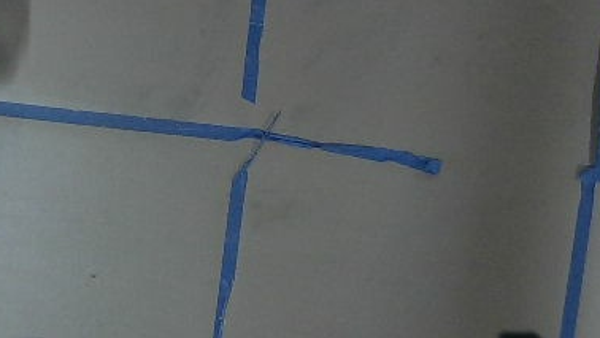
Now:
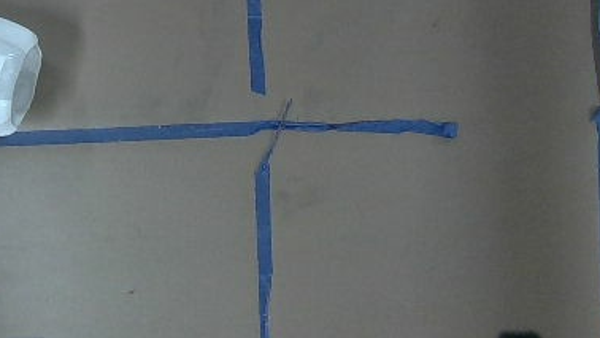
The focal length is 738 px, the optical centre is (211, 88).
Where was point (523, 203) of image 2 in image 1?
[494, 250]
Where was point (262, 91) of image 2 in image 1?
[252, 99]
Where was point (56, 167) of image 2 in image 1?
[37, 142]
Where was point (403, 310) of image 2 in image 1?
[358, 335]
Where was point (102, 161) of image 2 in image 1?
[83, 143]
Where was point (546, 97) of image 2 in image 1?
[536, 149]
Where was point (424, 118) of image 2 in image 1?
[410, 150]
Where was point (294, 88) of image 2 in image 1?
[285, 100]
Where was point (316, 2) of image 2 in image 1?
[321, 18]
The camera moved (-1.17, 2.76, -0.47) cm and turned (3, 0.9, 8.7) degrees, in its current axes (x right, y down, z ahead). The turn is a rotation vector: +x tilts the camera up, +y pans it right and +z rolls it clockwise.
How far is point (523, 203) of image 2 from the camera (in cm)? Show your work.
Same point in image 1: (494, 250)
Lens distortion: small
Corrected for the turn = (494, 250) rotated by (-3, -0.9, -8.7) degrees = (508, 245)
Disparity in y = 245 - 203 = 42 px
Pixels from centre = 245 - 88 = 157 px
Depth = (focal length * move down - pixels from centre * move ahead) / disparity = (738 * 2.76 - 157 * (-0.47)) / 42 = (2036.88 - (-73.79)) / 42 = 2110.67 / 42 = 50.3 cm
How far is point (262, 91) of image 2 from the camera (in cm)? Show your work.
Same point in image 1: (252, 99)
Lens distortion: small
Corrected for the turn = (252, 99) rotated by (-3, -0.9, -8.7) degrees = (245, 132)
Disparity in y = 132 - 91 = 41 px
Pixels from centre = 132 - 88 = 44 px
Depth = (focal length * move down - pixels from centre * move ahead) / disparity = (738 * 2.76 - 44 * (-0.47)) / 41 = (2036.88 - (-20.68)) / 41 = 2057.56 / 41 = 50.2 cm
